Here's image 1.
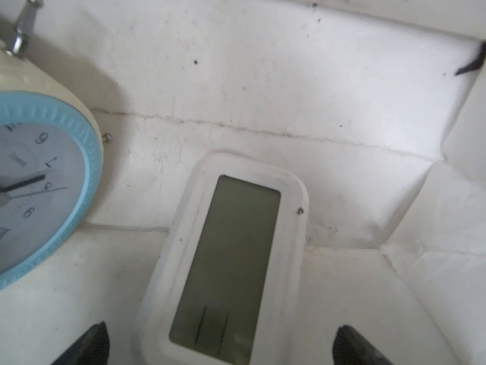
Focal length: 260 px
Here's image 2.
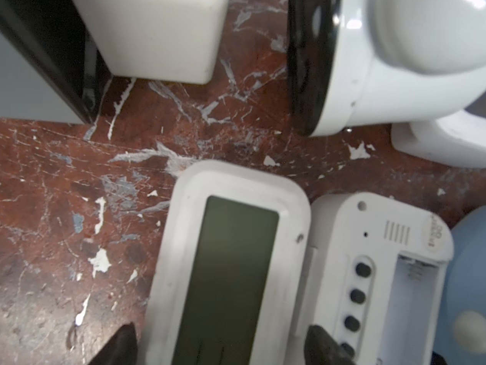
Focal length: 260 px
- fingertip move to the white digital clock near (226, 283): right: 0.2 centimeters; up: 1.4 centimeters; forward: 1.0 centimeters
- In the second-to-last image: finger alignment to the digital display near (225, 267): right: 0.2 centimeters; up: 1.9 centimeters
